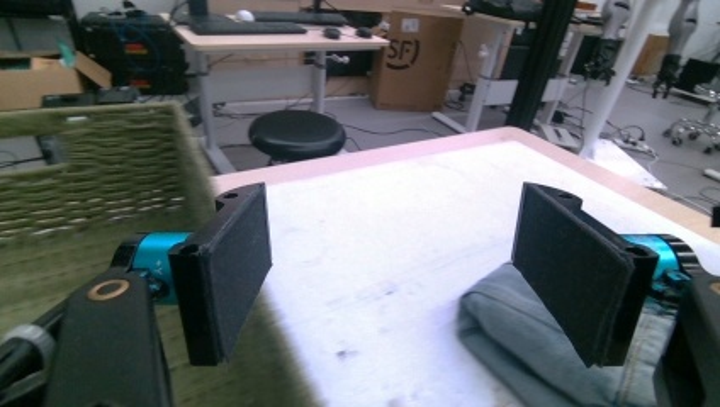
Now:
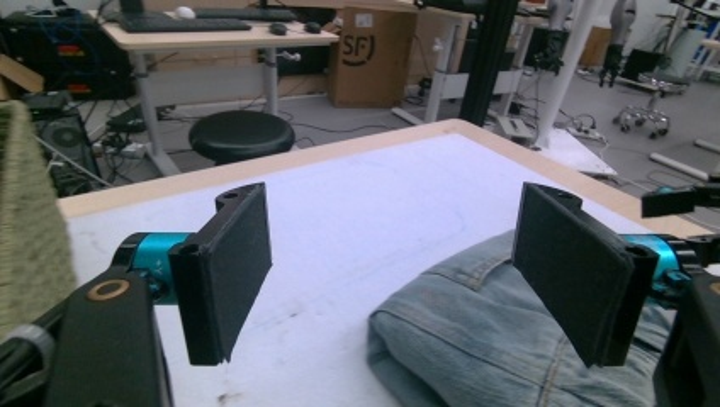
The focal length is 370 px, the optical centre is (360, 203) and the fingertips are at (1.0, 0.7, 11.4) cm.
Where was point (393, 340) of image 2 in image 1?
[487, 316]
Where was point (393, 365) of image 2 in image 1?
[483, 339]
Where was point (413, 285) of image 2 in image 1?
[499, 273]
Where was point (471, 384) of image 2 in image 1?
[561, 354]
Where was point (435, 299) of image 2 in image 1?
[521, 284]
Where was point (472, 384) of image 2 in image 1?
[562, 354]
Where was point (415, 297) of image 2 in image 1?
[504, 282]
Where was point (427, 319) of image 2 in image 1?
[517, 300]
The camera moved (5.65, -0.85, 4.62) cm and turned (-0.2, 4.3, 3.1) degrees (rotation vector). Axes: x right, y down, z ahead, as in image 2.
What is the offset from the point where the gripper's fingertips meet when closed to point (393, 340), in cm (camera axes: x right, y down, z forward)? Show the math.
Same point in image 1: (487, 316)
Lens distortion: small
Without the rotation = (487, 316) rotated by (0.2, -4.3, -3.1) degrees = (462, 306)
Shift in x = 462 - 393 = 69 px
Pixels from centre = 462 - 360 = 102 px
Depth = (focal length * move right - pixels from centre * move ahead) / shift = (370 * 5.65 - 102 * 4.62) / 69 = (2090.5 - 471.24) / 69 = 1619.26 / 69 = 23.5 cm
Right of the camera = (x - centre x) * depth / focal length = (393 - 360) * 23.5 / 370 = 2.1 cm
Down from the camera = (y - centre y) * depth / focal length = (340 - 203) * 23.5 / 370 = 8.7 cm
From the fingertips = (right, down, depth) - fingertips = (2.1, 8.7, 23.5) - (1.0, 0.7, 11.4) = (1.1, 8.0, 12.1) cm
Would the fingertips close on that exact spot? no
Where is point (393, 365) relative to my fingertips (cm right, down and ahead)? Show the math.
Same point in image 1: (483, 339)
Lens distortion: small
Without the rotation = (483, 339) rotated by (0.2, -4.3, -3.1) degrees = (460, 329)
Shift in x = 460 - 393 = 67 px
Pixels from centre = 460 - 360 = 100 px
Depth = (focal length * move right - pixels from centre * move ahead) / shift = (370 * 5.65 - 100 * 4.62) / 67 = (2090.5 - 462) / 67 = 1628.5 / 67 = 24.3 cm
Right of the camera = (x - centre x) * depth / focal length = (393 - 360) * 24.3 / 370 = 2.2 cm
Down from the camera = (y - centre y) * depth / focal length = (365 - 203) * 24.3 / 370 = 10.6 cm
From the fingertips = (right, down, depth) - fingertips = (2.2, 10.6, 24.3) - (1.0, 0.7, 11.4) = (1.2, 9.9, 12.9) cm
Would the fingertips close on that exact spot? no
